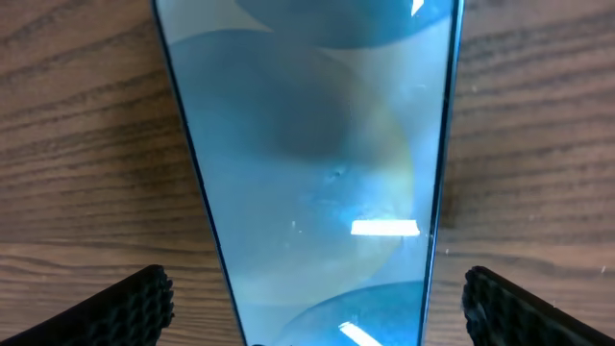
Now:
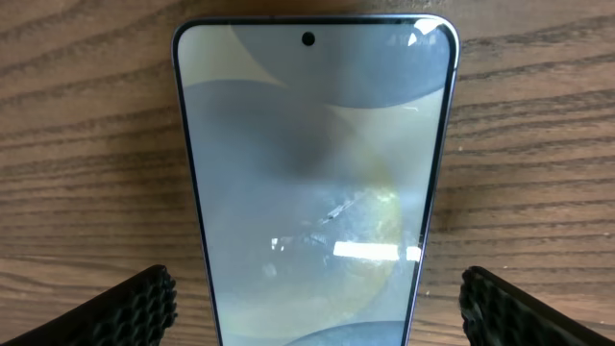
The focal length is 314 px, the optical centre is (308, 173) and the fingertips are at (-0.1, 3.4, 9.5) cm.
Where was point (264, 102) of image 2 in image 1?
[257, 53]
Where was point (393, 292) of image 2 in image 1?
[409, 255]
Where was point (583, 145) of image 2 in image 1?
out of view
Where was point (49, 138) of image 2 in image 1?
[44, 117]
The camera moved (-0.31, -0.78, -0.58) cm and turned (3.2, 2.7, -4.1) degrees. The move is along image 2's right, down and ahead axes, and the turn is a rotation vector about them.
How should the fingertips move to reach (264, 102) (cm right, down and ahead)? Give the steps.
Match in image 1: (257, 53)
Lens distortion: small
With the camera's turn undone = (257, 53) rotated by (-3.2, -2.7, 4.1) degrees = (251, 68)
Parallax in y = 68 - 102 = -34 px
Pixels from centre = 68 - 173 = -105 px
Depth = (focal length * move down - pixels from centre * move ahead) / parallax = (314 * (-0.78) - (-105) * (-0.58)) / (-34) = (-244.92 - 60.9) / (-34) = -305.82 / (-34) = 9.0 cm
Right of the camera = (x - centre x) * depth / focal length = (264 - 308) * 9.0 / 314 = -1.3 cm
Down from the camera = (y - centre y) * depth / focal length = (102 - 173) * 9.0 / 314 = -2.0 cm
Offset = (right, down, depth) - fingertips = (-1.3, -2.0, 9.0) - (-0.1, 3.4, 9.5) = (-1.2, -5.4, -0.5) cm
Is that point where the fingertips would close? no
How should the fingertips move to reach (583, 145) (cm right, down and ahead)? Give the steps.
Match in image 1: out of view, so can't triangulate
Estimated depth: about 9.3 cm
Right of the camera: about 8.3 cm
Down from the camera: about -0.8 cm
Offset = (right, down, depth) - fingertips = (8.3, -0.8, 9.3) - (-0.1, 3.4, 9.5) = (8.4, -4.2, -0.2) cm
Is that point where the fingertips would close? no
